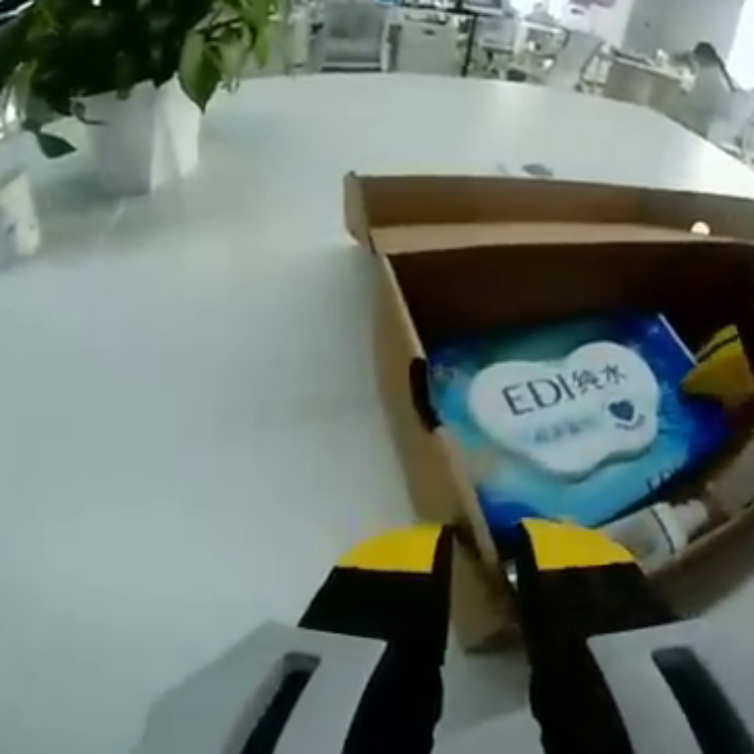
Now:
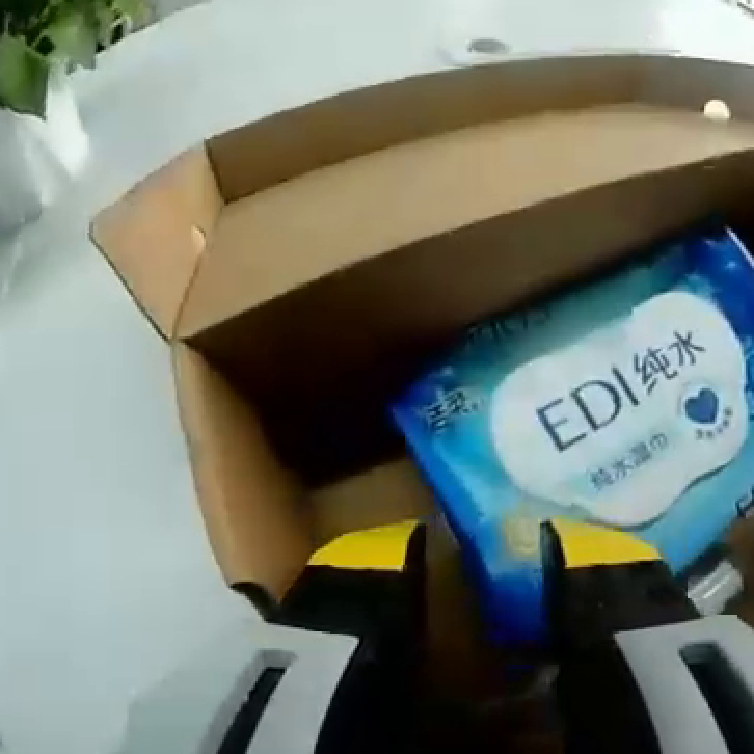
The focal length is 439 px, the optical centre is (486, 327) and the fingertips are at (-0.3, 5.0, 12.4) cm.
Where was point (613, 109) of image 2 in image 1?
[625, 223]
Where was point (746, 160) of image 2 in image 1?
[710, 249]
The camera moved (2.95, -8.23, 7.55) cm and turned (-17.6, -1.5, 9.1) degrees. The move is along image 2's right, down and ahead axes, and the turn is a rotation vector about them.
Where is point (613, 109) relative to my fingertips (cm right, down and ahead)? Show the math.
Match in image 1: (625, 223)
Lens distortion: too large to triangulate
Estimated depth ≈ 25.7 cm
Right of the camera ≈ 8.4 cm
Down from the camera ≈ -14.5 cm
From the fingertips = (right, down, depth) - fingertips = (8.4, -14.5, 25.7) - (-0.3, 5.0, 12.4) = (8.7, -19.5, 13.3) cm
Is that point where the fingertips would close? no
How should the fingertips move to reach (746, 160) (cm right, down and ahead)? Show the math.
Match in image 1: (710, 249)
Lens distortion: too large to triangulate
Estimated depth ≈ 15.6 cm
Right of the camera ≈ 11.3 cm
Down from the camera ≈ -7.2 cm
From the fingertips = (right, down, depth) - fingertips = (11.3, -7.2, 15.6) - (-0.3, 5.0, 12.4) = (11.6, -12.2, 3.2) cm
Is that point where the fingertips would close? no
